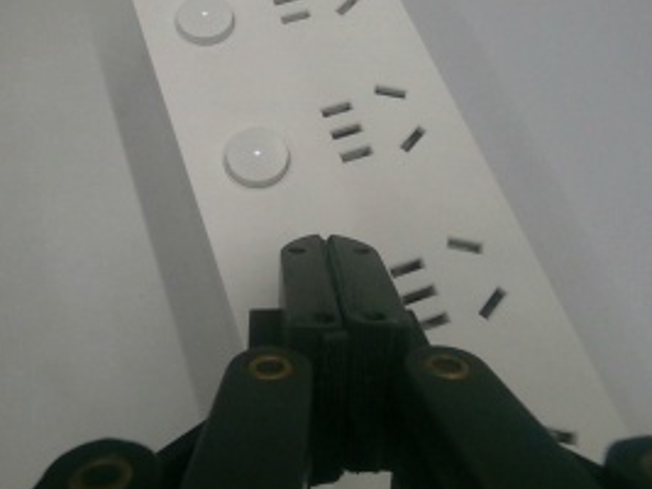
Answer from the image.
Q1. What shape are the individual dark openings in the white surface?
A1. They are narrow, rectangular slots.

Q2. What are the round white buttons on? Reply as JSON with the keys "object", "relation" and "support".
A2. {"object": "round white buttons", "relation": "on", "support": "white power strip"}

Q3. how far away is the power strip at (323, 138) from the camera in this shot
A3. 128 mm

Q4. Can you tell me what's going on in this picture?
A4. A dark gripper with its jaws together is over a white power strip that has rows of slots and round buttons.

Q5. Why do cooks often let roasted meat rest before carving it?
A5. Resting helps the meat hold on to its juices when it is cut.

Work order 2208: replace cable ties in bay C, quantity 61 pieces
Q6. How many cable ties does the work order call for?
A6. The work order calls for 61 pieces.

